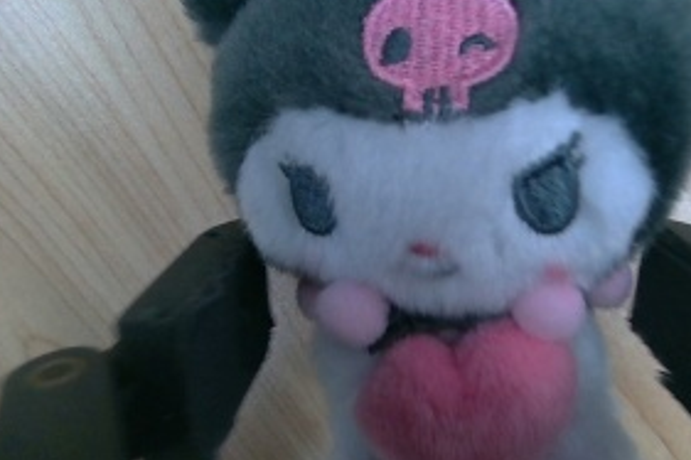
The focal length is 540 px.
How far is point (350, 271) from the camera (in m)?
0.065
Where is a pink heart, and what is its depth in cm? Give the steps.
Position in the image: (465, 407)
Opposite edges: (381, 362), (552, 443)
Span in the image = √((552 - 381)² + (443 - 362)²) = 189 px
True span ≈ 2.2 cm
Distance = focal length · true span / span in the image = 540 · 2.2 / 189 = 6.3 cm
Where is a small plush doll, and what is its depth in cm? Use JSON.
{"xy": [461, 77], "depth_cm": 5.5}
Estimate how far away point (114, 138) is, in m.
0.112
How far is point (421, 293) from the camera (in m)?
0.064
